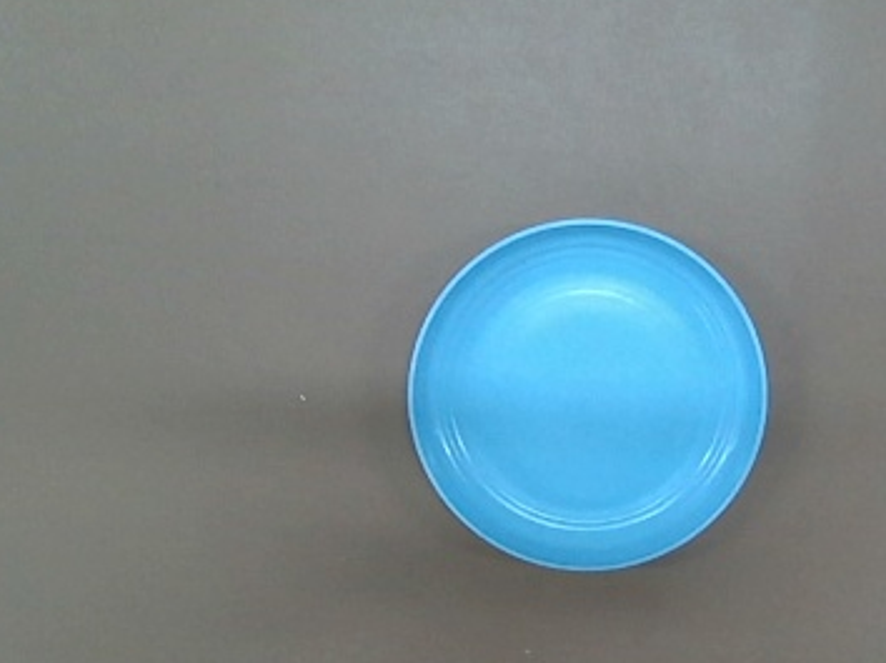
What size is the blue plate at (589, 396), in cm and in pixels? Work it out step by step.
Actual span ≈ 19.9 cm
Edges: (406, 395), (767, 395)
Span in the image = 767 - 406 = 361 px
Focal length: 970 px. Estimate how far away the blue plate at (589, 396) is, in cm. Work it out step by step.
Depth = focal length × actual span / span in the image = 970 × 19.9 / 361 = 53.5 cm
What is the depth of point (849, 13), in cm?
51.9
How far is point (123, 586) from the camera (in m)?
0.578
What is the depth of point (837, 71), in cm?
52.6
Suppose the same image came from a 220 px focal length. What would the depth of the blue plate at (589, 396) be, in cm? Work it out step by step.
Depth = focal length × actual span / span in the image = 220 × 19.9 / 361 = 12.1 cm
